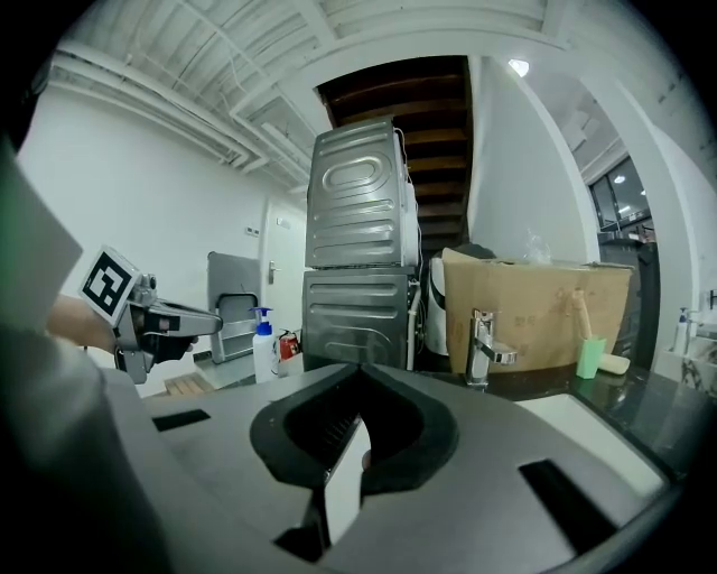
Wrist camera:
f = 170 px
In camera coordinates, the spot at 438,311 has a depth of 1.259 m.
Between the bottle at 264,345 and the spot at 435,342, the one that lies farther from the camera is the spot at 435,342.
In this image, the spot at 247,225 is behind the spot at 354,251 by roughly 1.184 m.
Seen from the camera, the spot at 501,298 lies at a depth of 0.327 m.
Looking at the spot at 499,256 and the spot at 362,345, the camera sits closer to the spot at 362,345.
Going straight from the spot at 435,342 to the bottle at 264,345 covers 1.237 m.
